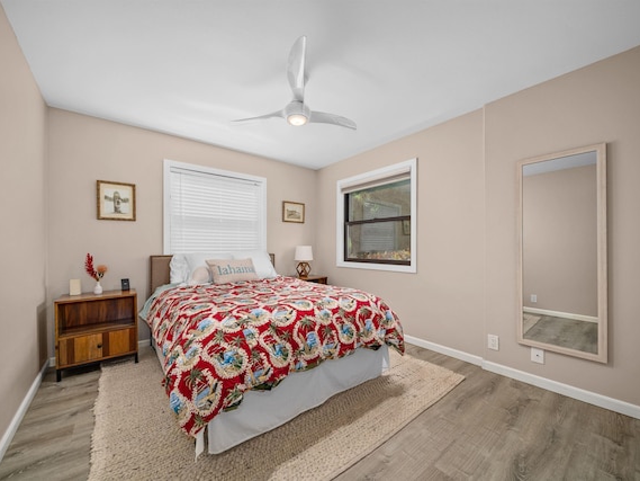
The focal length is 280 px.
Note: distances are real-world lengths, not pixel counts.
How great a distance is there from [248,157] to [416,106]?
243 cm

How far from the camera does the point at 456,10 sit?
1661 millimetres

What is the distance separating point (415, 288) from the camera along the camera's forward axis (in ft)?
11.3

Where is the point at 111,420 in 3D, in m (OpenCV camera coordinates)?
(-1.39, 1.20, 1.88)

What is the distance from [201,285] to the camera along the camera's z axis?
304 centimetres

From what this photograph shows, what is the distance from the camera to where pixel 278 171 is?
4.49 meters

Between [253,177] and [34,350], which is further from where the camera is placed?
[253,177]

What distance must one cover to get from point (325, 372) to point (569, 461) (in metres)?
1.47

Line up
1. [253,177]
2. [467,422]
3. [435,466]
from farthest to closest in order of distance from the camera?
[253,177]
[467,422]
[435,466]

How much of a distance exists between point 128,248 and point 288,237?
216 cm

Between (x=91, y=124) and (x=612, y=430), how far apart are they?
16.7 ft

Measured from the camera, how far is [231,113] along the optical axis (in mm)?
2919

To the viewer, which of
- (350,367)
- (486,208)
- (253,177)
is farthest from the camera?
(253,177)

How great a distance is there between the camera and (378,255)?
4.06 m

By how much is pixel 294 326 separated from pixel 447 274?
6.63ft

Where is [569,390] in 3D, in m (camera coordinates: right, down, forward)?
(1.96, 1.17, 2.20)

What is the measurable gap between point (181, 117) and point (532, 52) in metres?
3.17

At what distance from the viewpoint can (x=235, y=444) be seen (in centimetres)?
163

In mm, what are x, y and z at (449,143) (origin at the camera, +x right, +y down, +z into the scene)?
(1424, -1062, 3090)

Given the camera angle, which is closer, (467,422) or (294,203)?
(467,422)

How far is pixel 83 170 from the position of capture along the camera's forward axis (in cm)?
296

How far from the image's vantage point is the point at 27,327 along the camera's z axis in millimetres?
2151
